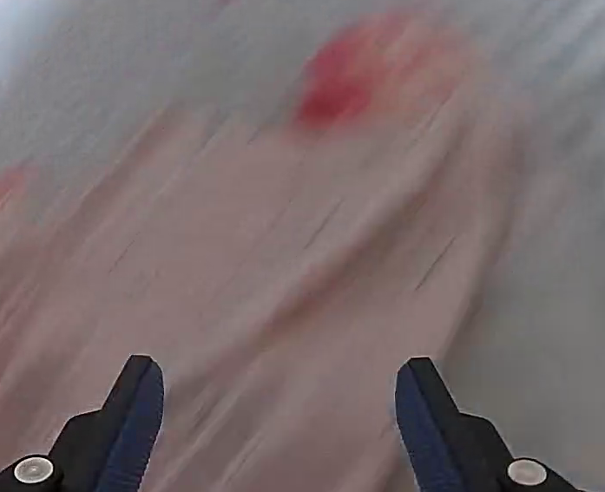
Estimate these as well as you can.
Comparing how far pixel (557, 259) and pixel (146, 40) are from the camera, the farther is pixel (146, 40).
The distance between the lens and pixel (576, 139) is 231 mm.
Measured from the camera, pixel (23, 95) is 543 mm away.
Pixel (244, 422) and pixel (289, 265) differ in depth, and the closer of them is pixel (244, 422).
